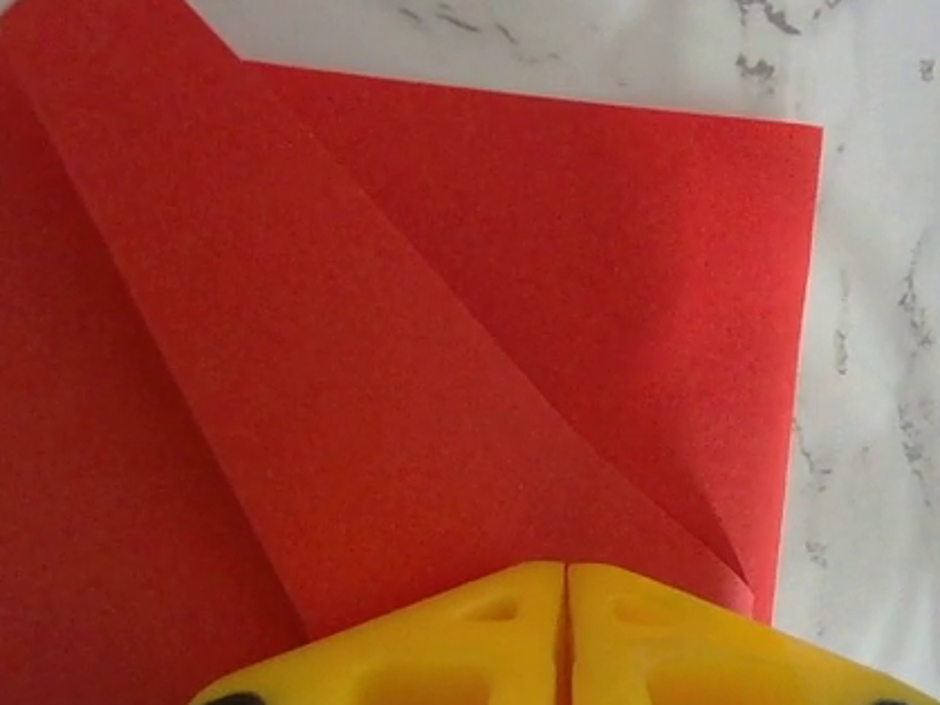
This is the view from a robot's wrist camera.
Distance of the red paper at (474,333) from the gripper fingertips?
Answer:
about 34 mm
